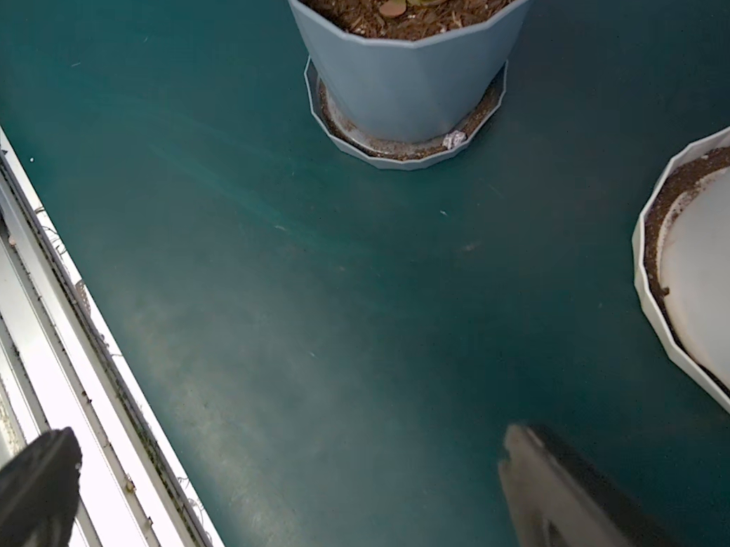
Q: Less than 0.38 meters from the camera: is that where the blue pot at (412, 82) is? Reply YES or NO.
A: YES
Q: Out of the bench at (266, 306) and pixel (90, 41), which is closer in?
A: The bench at (266, 306) is nearer.
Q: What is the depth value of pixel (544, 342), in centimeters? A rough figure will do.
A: Approximately 30 centimeters.
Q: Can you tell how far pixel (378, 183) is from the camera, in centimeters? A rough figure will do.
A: Its depth is about 33 centimeters.
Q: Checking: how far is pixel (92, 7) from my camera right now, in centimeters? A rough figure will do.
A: 38 centimeters.
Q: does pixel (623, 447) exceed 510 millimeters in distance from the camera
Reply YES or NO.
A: NO
